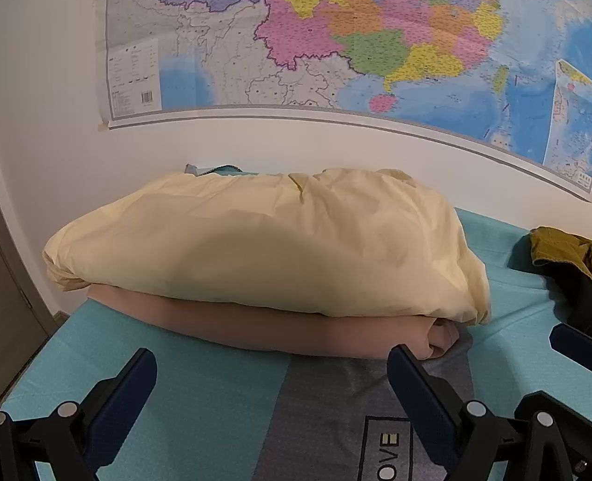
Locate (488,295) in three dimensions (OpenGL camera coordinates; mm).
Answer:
(186, -46, -229)

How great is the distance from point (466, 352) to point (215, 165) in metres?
0.439

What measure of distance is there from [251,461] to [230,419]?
0.038 m

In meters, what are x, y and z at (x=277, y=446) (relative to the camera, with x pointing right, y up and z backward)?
(-0.010, -0.146, -0.168)

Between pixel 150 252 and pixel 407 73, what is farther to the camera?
pixel 407 73

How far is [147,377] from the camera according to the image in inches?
3.43

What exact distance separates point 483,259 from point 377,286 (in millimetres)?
297

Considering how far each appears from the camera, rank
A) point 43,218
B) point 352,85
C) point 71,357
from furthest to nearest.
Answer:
1. point 43,218
2. point 352,85
3. point 71,357

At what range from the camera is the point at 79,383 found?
0.180 meters

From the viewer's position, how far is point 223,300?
0.762 ft

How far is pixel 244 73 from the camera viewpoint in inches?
14.68

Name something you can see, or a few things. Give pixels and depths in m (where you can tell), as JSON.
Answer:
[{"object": "pale yellow garment", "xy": [265, 242], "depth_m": 0.240}, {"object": "bed", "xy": [195, 396], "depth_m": 0.196}, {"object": "pink garment", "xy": [293, 328], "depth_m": 0.230}, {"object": "olive garment", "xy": [590, 265]}]

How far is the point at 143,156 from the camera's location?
0.469 metres

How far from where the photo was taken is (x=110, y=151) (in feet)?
1.557

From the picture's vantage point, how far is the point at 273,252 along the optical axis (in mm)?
234

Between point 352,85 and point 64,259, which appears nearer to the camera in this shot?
point 64,259

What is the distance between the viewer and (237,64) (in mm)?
367

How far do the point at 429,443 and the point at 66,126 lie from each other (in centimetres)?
75.5
